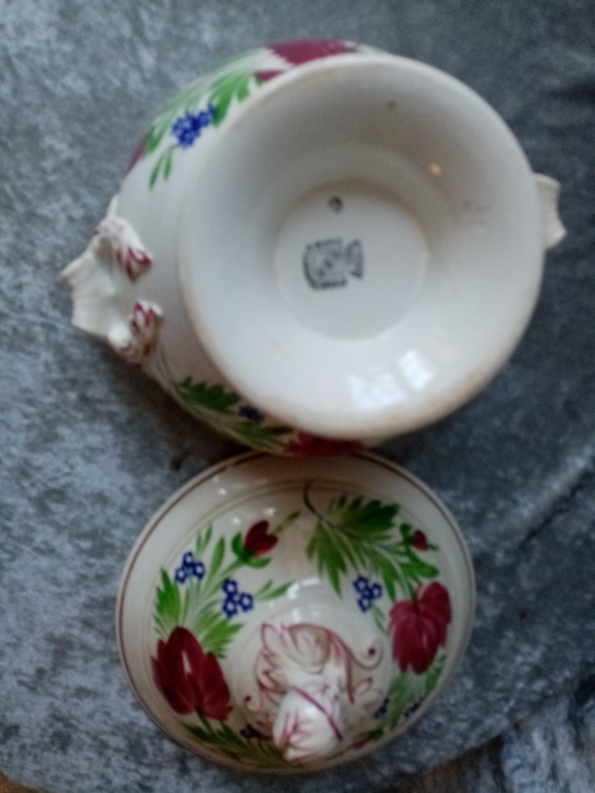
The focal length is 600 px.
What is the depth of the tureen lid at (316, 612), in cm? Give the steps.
Edges: (117, 608), (475, 608)
Actual size ≈ 20.8 cm
Apparent size = 475 - 117 = 358 px
Distance = focal length × actual size / apparent size = 600 × 20.8 / 358 = 34.9 cm
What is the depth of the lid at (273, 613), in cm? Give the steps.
Edges: (117, 613), (474, 613)
Actual size ≈ 20.8 cm
Apparent size = 474 - 117 = 357 px
Distance = focal length × actual size / apparent size = 600 × 20.8 / 357 = 35.0 cm
